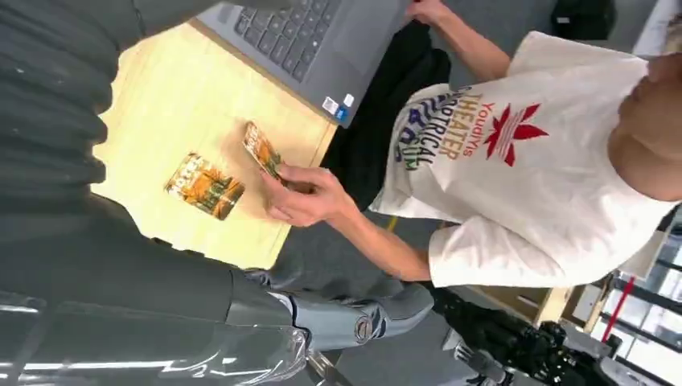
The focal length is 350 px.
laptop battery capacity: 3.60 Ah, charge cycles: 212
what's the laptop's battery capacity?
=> 3.60 Ah
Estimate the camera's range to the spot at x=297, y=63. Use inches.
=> 16.7 in
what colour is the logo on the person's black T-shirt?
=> The shirt is white; its leaf-like logo is red
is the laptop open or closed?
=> Open, keyboard showing
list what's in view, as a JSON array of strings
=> ["laptop", "light wood table", "two small orange and green printed packets or cards", "person in a T-shirt", "grey and black robot parts"]
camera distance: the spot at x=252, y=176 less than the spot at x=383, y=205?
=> Yes
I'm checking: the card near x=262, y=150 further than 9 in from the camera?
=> Yes
